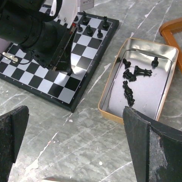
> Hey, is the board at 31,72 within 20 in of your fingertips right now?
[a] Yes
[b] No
[a] Yes
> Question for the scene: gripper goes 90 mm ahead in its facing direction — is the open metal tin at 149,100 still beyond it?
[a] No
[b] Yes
[b] Yes
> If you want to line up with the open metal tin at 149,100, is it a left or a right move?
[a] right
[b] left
[a] right
